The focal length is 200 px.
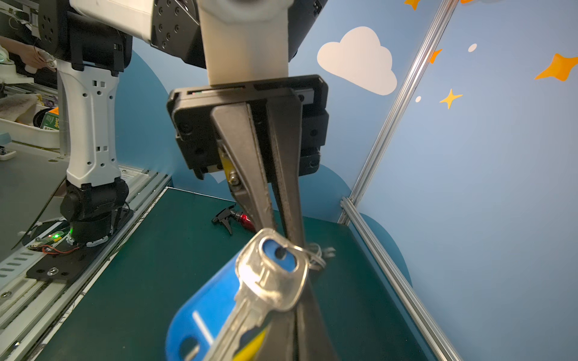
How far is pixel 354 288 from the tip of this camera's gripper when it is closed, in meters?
0.59

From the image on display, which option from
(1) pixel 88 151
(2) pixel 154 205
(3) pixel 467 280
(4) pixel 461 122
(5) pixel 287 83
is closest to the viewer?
(5) pixel 287 83

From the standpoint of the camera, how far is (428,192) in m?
0.59

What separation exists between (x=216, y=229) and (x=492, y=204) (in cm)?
68.3

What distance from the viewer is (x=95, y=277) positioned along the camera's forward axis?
38.3 cm

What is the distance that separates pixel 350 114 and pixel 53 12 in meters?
0.74

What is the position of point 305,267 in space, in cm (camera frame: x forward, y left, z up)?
(8.4, -0.6, -4.0)

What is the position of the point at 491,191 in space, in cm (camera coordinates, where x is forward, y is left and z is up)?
(44.2, -44.1, -5.3)

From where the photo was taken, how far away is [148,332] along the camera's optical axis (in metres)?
0.34

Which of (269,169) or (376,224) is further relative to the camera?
(376,224)

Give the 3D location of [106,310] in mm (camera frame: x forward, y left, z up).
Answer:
(348, 317, -235)

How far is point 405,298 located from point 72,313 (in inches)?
26.74

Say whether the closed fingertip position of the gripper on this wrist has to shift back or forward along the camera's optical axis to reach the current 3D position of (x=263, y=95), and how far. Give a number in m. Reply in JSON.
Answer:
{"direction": "forward", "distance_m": 0.024}

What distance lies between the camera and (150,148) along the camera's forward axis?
2.339 feet

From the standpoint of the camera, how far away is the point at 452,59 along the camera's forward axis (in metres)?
0.61

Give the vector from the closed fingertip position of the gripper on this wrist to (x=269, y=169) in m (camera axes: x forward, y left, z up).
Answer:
(0.020, 0.011, 0.049)

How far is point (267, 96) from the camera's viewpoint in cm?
11.9

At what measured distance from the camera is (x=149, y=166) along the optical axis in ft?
2.41

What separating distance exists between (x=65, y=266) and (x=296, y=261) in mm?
528

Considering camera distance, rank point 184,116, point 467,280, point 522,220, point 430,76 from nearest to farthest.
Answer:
point 184,116, point 522,220, point 467,280, point 430,76

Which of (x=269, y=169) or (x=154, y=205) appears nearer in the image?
(x=269, y=169)

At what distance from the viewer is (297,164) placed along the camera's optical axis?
0.10 m

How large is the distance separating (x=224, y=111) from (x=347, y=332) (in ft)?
1.80

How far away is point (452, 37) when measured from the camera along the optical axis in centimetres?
62.5

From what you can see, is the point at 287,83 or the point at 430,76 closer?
the point at 287,83

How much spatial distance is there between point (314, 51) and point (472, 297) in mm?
741

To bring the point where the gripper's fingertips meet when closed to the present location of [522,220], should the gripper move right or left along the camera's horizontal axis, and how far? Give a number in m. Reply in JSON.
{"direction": "right", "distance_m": 0.444}
